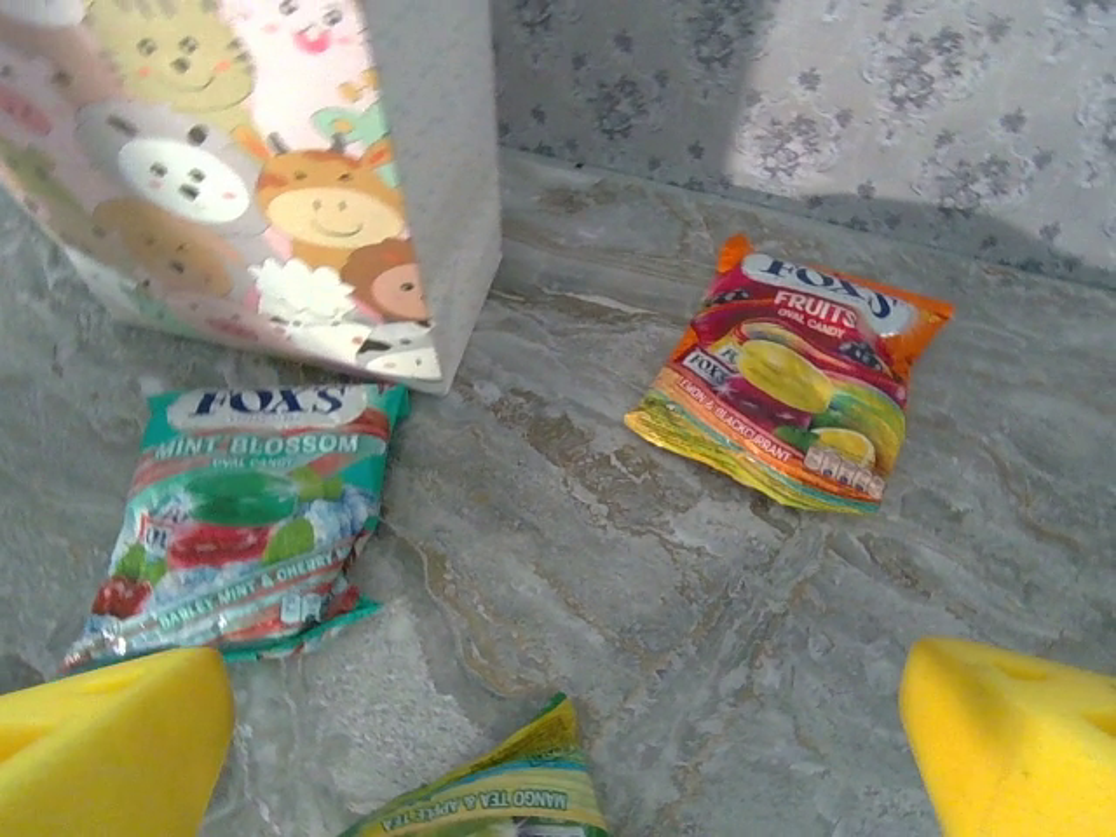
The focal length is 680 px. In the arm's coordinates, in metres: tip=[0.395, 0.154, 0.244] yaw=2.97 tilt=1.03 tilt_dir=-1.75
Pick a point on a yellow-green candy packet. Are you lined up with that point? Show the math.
Yellow-green candy packet: at (497, 794)
Spot straight below the gripper: (563, 798)
Gap right in the picture ≈ -0.025 m
Gap up in the picture ≈ 0.002 m
Picture right, in the arm's axes = (cos(yaw), sin(yaw)) = (cos(2.97), sin(2.97)) = (-0.985, 0.171)
Picture up, in the arm's axes = (-sin(yaw), cos(yaw)) = (-0.171, -0.985)
Move = gap right × picture right + gap up × picture up = -0.025 × (-0.985, 0.171) + 0.002 × (-0.171, -0.985) = (0.024, -0.006) m
Goal = tip + move = (0.395, 0.154) + (0.024, -0.006) = (0.419, 0.148) m
Distance to move = √(0.024² + (-0.006)²) = 0.025 m
Lined up (within 0.02 m)? 0.025 ≥ 0.02, so no
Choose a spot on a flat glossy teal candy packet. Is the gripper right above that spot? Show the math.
Flat glossy teal candy packet: at (246, 513)
Spot straight below the gripper: (563, 798)
Gap right in the picture ≈ -0.141 m
Gap up in the picture ≈ 0.114 m
Picture right, in the arm's axes = (cos(yaw), sin(yaw)) = (cos(2.97), sin(2.97)) = (-0.985, 0.171)
Picture up, in the arm's axes = (-sin(yaw), cos(yaw)) = (-0.171, -0.985)
Move = gap right × picture right + gap up × picture up = -0.141 × (-0.985, 0.171) + 0.114 × (-0.171, -0.985) = (0.119, -0.136) m
Goal = tip + move = (0.395, 0.154) + (0.119, -0.136) = (0.514, 0.018) m
Distance to move = √(0.119² + (-0.136)²) = 0.181 m
Lined up (within 0.02 m)? 0.181 ≥ 0.02, so no
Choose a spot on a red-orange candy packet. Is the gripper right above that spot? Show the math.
Red-orange candy packet: at (794, 374)
Spot straight below the gripper: (563, 798)
Gap right in the picture ≈ 0.121 m
Gap up in the picture ≈ 0.190 m
Picture right, in the arm's axes = (cos(yaw), sin(yaw)) = (cos(2.97), sin(2.97)) = (-0.985, 0.171)
Picture up, in the arm's axes = (-sin(yaw), cos(yaw)) = (-0.171, -0.985)
Move = gap right × picture right + gap up × picture up = 0.121 × (-0.985, 0.171) + 0.190 × (-0.171, -0.985) = (-0.152, -0.166) m
Goal = tip + move = (0.395, 0.154) + (-0.152, -0.166) = (0.243, -0.012) m
Distance to move = √((-0.152)² + (-0.166)²) = 0.225 m
Lined up (within 0.02 m)? 0.225 ≥ 0.02, so no
